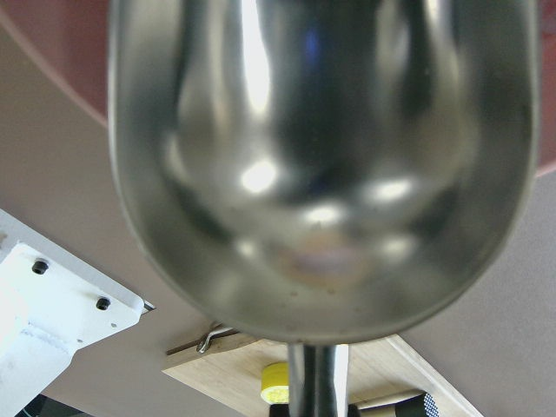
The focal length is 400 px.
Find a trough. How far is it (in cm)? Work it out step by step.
Location: (321, 155)
Edges: (123, 208), (519, 208)
Size in pixels = 519 - 123 = 396 px
Actual size ≈ 11.6 cm
Distance from the camera = focal length * actual size / size in pixels = 400 * 11.6 / 396 = 11.7 cm
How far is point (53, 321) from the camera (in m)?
0.384
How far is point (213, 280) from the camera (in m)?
0.110
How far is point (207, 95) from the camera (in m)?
0.119
